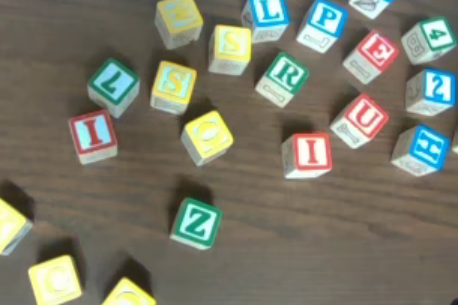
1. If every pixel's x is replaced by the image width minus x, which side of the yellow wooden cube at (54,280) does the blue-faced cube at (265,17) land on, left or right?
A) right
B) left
B) left
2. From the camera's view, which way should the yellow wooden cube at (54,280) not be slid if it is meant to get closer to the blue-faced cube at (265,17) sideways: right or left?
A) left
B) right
A) left
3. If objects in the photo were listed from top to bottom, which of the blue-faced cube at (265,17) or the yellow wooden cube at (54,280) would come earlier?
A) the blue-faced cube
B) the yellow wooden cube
A) the blue-faced cube
